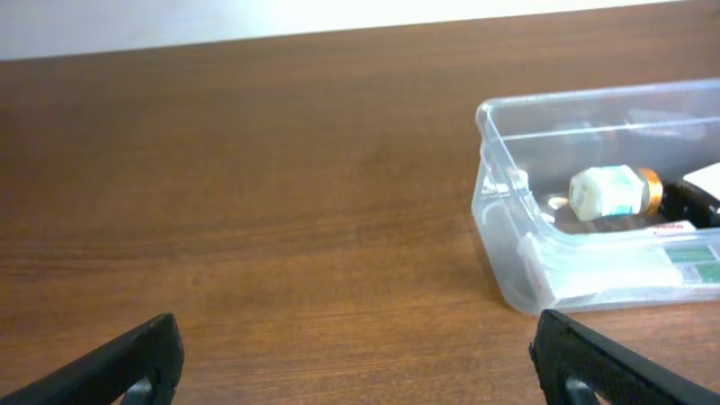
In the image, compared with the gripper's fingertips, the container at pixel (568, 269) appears higher.
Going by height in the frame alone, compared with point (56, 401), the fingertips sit higher.
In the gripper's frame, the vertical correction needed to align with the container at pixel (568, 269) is 0.07 metres down.
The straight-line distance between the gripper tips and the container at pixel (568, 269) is 0.20 metres.
